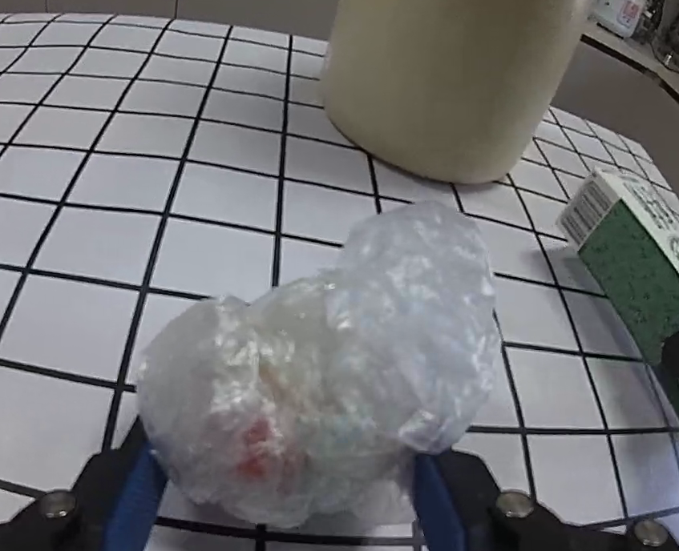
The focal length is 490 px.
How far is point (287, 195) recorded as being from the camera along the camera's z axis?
0.211 metres

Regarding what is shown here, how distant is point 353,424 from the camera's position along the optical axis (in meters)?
0.092

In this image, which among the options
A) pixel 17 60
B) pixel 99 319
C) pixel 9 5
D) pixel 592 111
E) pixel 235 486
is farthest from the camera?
pixel 592 111

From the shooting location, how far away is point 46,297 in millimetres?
145

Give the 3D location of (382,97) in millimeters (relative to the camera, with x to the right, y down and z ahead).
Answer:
(23, -89, 233)

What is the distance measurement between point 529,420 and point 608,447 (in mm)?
41

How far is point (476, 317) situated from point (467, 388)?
15mm

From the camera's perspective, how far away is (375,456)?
93 mm

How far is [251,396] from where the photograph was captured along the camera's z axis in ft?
0.298

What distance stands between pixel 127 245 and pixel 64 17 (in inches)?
10.41

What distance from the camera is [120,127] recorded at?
0.711ft

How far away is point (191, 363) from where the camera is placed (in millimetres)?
93

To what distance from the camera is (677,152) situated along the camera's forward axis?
132.2 cm

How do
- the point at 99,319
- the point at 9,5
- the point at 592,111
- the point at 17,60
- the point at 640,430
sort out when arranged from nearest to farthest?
the point at 99,319 < the point at 640,430 < the point at 17,60 < the point at 9,5 < the point at 592,111

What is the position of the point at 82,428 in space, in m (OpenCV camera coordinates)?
(-0.072, 0.044, 0.121)

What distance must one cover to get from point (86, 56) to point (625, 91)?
5.962 feet

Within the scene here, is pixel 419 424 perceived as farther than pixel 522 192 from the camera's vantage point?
No

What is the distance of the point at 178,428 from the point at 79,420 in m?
0.054

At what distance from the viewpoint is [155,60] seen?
272 millimetres

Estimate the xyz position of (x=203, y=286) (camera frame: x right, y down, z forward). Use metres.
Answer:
(-0.048, 0.004, 0.167)

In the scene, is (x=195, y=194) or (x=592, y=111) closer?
(x=195, y=194)

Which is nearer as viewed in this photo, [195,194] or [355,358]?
[355,358]

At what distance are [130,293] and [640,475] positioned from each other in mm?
210
